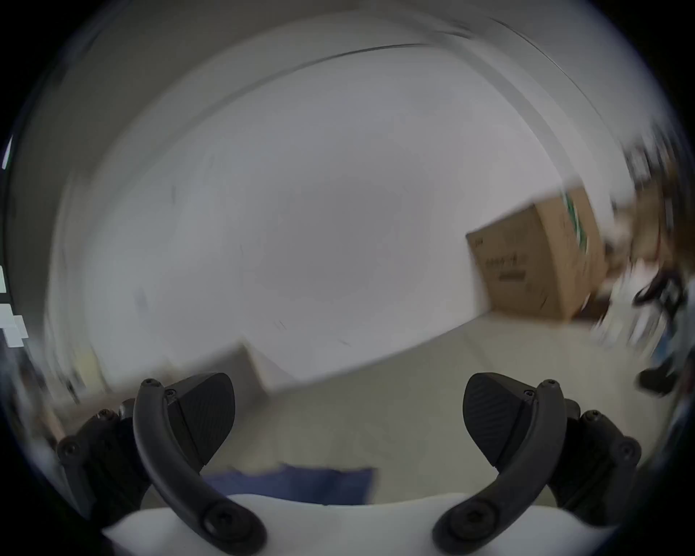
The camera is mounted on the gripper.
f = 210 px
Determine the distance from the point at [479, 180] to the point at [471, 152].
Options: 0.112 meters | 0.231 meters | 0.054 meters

0.231 meters

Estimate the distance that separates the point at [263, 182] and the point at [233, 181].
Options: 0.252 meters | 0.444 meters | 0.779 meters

0.252 meters

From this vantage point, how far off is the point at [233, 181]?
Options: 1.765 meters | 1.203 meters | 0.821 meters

1.203 meters

